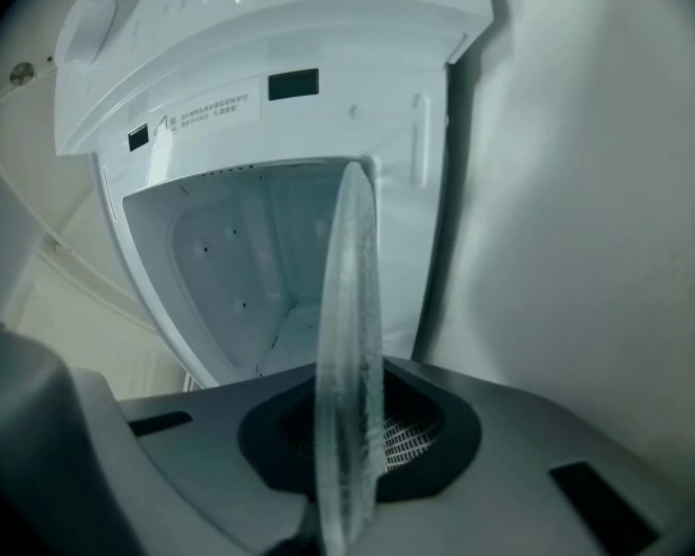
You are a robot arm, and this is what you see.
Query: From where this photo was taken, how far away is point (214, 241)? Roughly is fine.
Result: About 0.22 metres.
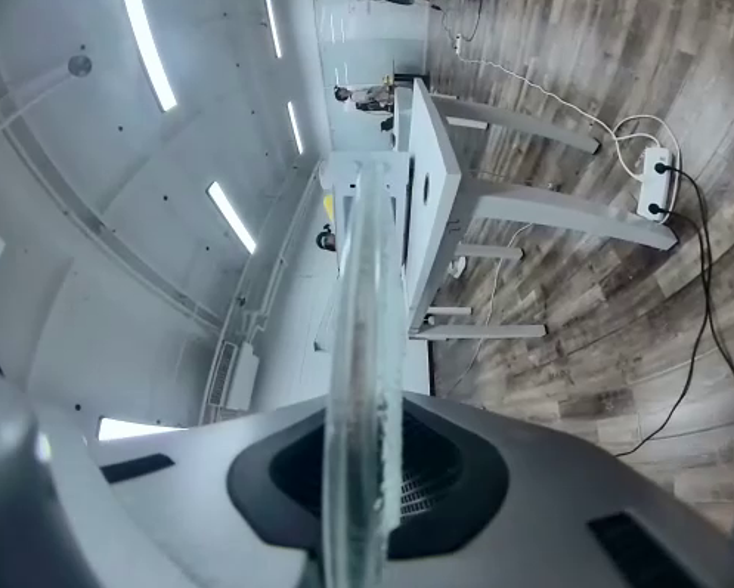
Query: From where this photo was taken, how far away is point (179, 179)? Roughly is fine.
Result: About 2.26 metres.
